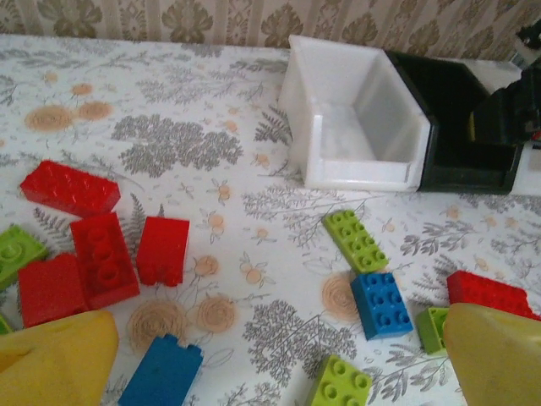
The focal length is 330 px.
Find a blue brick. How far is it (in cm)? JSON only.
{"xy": [161, 372], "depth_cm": 18.5}
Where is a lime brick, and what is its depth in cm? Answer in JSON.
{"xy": [338, 385], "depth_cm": 21.3}
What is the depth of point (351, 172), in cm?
32.5
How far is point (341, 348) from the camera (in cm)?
24.7
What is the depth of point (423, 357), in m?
0.257
